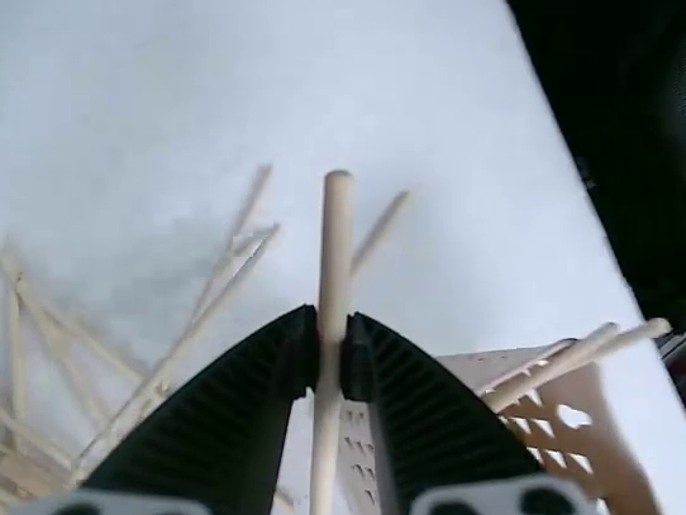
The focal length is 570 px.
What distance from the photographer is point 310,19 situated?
15.41 inches

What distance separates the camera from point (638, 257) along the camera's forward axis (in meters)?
0.715

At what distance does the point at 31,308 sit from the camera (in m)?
0.297

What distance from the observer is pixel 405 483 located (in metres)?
0.085

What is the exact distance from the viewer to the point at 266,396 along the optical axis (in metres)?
0.106

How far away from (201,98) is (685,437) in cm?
43.8

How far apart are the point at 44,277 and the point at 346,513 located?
0.210 m

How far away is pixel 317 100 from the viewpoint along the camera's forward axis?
1.252 feet

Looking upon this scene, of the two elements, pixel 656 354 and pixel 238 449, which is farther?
pixel 656 354

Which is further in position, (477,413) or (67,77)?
(67,77)

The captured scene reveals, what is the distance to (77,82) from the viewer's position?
0.327m

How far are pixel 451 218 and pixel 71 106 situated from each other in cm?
24.7

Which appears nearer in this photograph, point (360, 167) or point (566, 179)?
point (360, 167)

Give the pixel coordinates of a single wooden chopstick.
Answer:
(336, 244)

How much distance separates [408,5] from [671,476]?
40.9 centimetres

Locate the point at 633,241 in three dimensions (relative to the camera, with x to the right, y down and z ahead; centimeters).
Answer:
(36.6, -2.1, 70.8)

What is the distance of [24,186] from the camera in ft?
1.007

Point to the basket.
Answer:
[570,423]

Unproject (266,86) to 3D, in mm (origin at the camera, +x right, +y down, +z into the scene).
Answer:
(-49, -110, 370)
